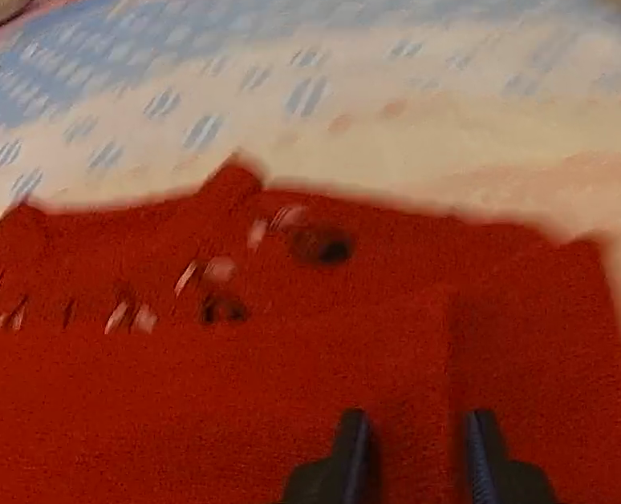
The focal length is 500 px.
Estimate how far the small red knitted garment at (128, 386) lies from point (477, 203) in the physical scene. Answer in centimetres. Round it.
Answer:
16 cm.
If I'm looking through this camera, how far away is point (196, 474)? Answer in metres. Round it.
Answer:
0.13 m.
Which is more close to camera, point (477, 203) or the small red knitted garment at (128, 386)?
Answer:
The small red knitted garment at (128, 386).
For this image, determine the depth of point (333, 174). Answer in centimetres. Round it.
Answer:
25 cm.
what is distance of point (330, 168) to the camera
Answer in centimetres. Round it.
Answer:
25 cm.
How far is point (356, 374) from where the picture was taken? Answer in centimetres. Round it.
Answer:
14 cm.
